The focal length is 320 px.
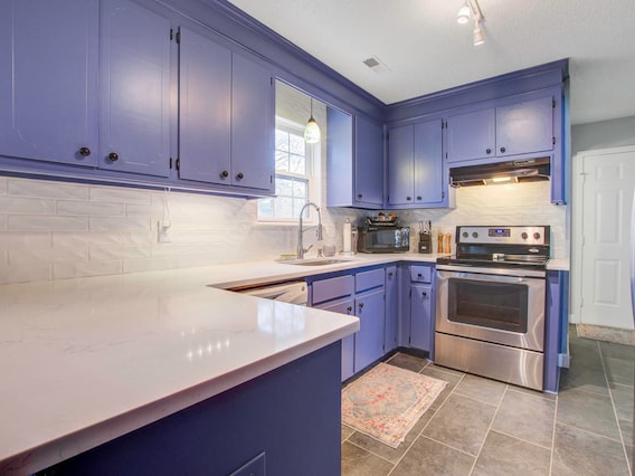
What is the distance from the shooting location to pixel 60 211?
1.55m

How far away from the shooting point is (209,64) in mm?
1844

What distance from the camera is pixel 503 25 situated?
2.11 m

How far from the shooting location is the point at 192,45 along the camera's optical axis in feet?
5.79

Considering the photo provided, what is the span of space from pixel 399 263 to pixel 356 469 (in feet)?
5.93

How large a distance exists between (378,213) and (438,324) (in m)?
1.45

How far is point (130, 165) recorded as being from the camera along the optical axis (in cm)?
152

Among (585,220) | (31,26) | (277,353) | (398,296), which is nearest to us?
(277,353)

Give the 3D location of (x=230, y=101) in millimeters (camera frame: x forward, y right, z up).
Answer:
(1952, -527, 833)

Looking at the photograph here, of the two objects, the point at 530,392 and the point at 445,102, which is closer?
the point at 530,392

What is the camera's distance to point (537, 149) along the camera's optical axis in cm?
267

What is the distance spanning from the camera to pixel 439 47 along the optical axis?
2365 millimetres

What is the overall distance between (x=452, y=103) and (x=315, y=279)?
7.49 ft

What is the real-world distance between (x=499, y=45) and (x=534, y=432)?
258 cm

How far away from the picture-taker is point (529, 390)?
2363 mm

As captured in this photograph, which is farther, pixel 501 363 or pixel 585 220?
pixel 585 220

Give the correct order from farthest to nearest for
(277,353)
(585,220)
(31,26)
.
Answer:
(585,220)
(31,26)
(277,353)

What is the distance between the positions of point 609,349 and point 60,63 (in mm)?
4652

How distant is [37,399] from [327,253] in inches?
99.4

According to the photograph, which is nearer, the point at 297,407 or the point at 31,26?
the point at 297,407

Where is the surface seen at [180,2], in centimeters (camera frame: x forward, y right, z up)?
(171, -73, 125)

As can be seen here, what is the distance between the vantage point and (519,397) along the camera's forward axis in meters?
2.27

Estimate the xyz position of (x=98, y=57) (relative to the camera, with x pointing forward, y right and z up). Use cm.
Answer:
(141, -97, 80)
